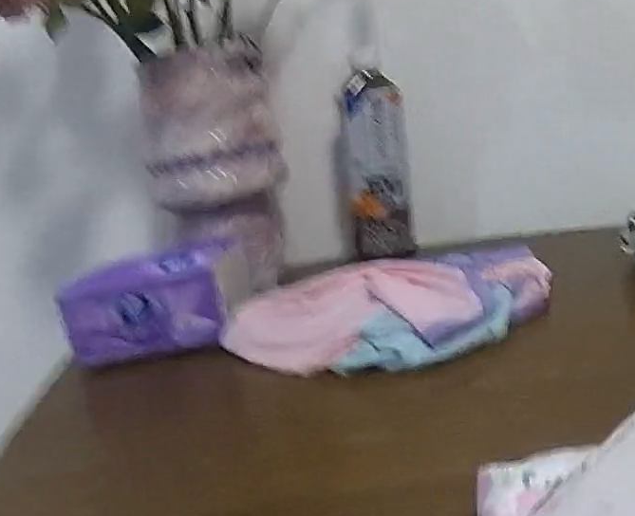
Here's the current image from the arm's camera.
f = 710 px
Point to a purple tissue pack, then give the depth in m. [140, 315], 0.540 metres
At which pixel can you see a drink bottle, and how far away, in m? [379, 168], 0.687 metres
Range to the brown wooden table @ [211, 481]? Measure in m. 0.362
